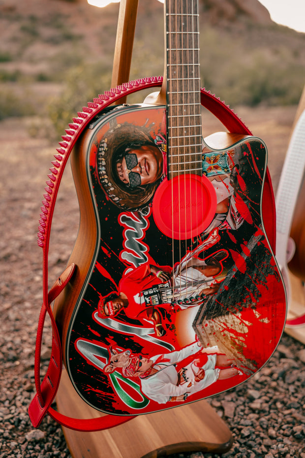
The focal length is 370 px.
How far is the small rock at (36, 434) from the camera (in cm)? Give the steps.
Endpoints: (25, 436), (45, 434)
True size ≈ 6.0 cm
Apparent size = sqrt((45 - 25)^2 + (436 - 434)^2) = 20 px
Depth = focal length * true size / apparent size = 370 * 6.0 / 20 = 111.0 cm
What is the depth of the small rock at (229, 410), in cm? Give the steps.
Endpoints: (228, 401), (228, 417)
True size ≈ 5.3 cm
Apparent size = 417 - 401 = 16 px
Depth = focal length * true size / apparent size = 370 * 5.3 / 16 = 122.6 cm
